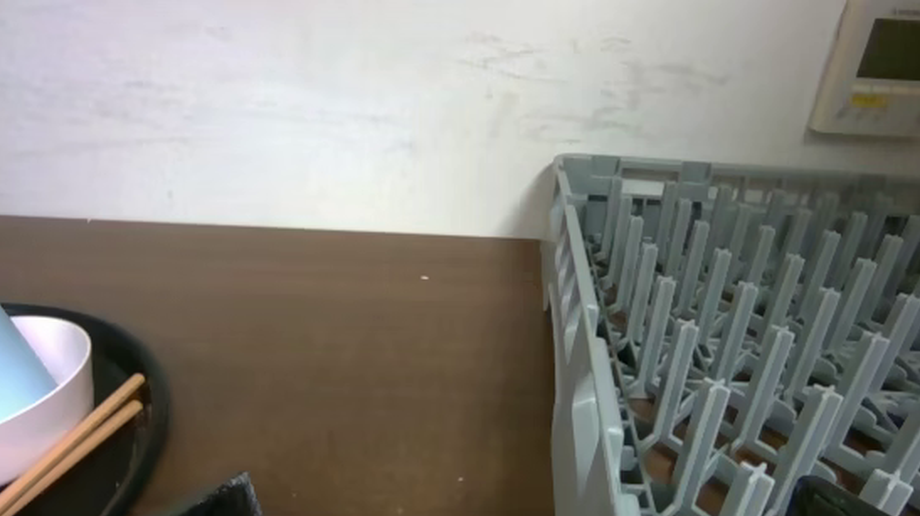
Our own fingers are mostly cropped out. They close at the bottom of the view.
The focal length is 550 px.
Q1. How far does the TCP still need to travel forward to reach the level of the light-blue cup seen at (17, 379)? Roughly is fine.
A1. Roughly 17cm.

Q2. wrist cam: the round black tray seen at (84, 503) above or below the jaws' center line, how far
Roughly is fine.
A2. 14cm down.

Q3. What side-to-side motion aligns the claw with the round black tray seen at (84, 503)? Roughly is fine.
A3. 23cm left.

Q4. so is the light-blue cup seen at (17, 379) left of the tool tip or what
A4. Yep.

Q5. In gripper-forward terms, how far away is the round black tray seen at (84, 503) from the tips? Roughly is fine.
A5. Roughly 14cm.

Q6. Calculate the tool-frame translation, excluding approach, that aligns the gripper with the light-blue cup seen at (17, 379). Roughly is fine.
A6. 27cm left / 9cm down.

